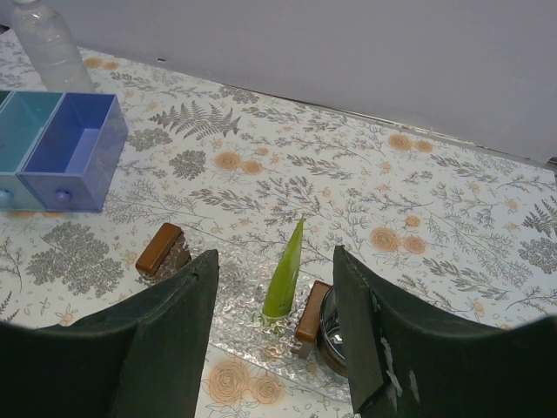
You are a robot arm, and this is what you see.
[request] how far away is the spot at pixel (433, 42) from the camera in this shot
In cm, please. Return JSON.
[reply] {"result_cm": 51.0}
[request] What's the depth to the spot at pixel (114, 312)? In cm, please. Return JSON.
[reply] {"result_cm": 8.1}
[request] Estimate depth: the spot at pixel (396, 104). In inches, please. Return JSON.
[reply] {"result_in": 23.9}
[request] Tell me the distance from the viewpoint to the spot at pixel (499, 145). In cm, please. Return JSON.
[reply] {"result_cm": 60.1}
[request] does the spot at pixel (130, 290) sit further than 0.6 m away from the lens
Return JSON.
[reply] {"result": false}
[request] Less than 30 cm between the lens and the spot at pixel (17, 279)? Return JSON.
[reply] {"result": false}
